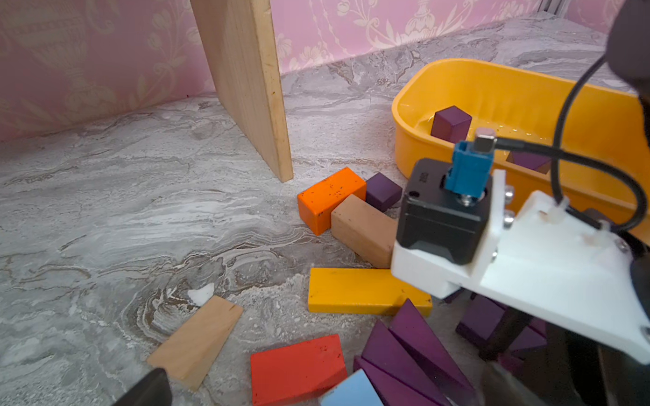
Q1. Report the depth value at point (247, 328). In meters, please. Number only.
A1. 0.236

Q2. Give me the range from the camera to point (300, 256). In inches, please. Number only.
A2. 10.8

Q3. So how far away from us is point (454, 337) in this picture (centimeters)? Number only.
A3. 22.6

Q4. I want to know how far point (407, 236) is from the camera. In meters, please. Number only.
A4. 0.126

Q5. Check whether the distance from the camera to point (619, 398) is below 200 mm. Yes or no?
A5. Yes

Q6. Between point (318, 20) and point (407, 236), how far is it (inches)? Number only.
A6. 18.8

